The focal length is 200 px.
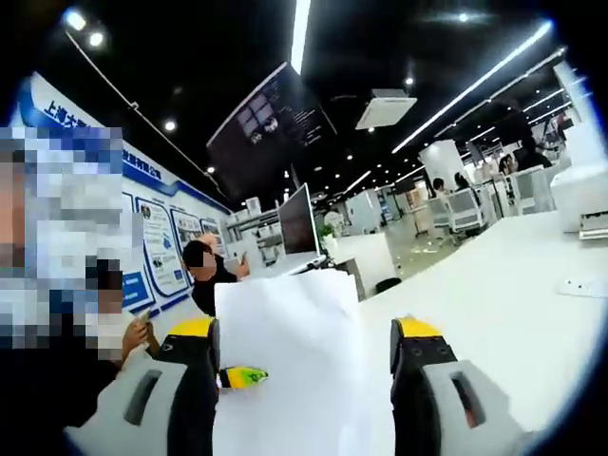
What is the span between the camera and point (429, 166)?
459.2 centimetres

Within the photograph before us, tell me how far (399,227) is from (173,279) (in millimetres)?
4655

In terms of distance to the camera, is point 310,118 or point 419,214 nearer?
point 310,118

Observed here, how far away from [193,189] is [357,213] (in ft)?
9.93

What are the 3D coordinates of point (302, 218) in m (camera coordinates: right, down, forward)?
(-0.006, -0.044, 0.704)

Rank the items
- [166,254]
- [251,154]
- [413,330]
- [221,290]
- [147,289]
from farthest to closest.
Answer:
[166,254], [147,289], [251,154], [221,290], [413,330]

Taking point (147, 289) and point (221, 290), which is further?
point (147, 289)

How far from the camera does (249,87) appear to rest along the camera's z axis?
1928mm

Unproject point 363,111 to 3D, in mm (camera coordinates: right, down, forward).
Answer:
(933, -1886, 2669)

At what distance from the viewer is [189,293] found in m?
2.11

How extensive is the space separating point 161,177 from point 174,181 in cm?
39.9

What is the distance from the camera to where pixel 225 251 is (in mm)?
4220

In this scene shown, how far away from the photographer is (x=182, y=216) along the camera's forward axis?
2.58 meters

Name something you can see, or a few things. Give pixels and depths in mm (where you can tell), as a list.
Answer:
- socket plate (578,285)
- table (494,304)
- monitor (297,221): 743 mm

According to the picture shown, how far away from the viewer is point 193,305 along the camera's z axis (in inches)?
81.63

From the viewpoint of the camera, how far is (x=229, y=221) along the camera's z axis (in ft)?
15.40

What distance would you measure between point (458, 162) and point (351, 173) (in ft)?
11.66

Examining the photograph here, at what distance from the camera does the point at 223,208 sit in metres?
4.92
